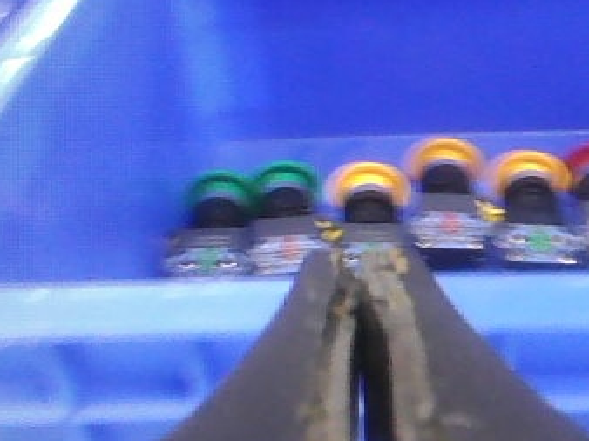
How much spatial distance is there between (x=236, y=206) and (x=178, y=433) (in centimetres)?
34.2

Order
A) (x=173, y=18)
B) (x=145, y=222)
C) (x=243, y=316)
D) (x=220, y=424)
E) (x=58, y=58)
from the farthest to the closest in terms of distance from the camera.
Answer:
(x=173, y=18)
(x=145, y=222)
(x=58, y=58)
(x=243, y=316)
(x=220, y=424)

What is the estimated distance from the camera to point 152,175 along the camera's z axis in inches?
15.41

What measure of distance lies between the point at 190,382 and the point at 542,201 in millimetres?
256

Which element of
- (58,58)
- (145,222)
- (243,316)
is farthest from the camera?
(145,222)

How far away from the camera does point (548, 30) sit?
1.440 feet

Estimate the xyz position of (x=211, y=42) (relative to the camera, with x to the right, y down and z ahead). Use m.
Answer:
(-0.045, -0.096, 0.463)

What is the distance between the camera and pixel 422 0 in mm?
438

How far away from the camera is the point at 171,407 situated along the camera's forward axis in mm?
192

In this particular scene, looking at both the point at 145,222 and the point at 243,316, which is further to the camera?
the point at 145,222

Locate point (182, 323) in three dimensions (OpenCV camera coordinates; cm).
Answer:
(-2.2, 2.0, 17.3)

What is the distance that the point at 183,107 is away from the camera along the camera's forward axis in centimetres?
44.5

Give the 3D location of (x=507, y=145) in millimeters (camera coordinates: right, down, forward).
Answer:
(122, -42, 481)

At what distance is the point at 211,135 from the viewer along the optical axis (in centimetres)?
49.2

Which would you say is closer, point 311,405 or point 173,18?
point 311,405

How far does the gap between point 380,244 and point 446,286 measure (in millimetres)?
215

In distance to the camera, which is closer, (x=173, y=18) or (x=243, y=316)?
(x=243, y=316)

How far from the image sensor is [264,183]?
0.43 meters

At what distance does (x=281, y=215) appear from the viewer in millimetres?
410

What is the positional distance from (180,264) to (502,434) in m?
0.33

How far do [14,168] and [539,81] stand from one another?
0.30m

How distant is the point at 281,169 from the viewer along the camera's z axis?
0.43 m

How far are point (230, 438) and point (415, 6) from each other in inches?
15.58
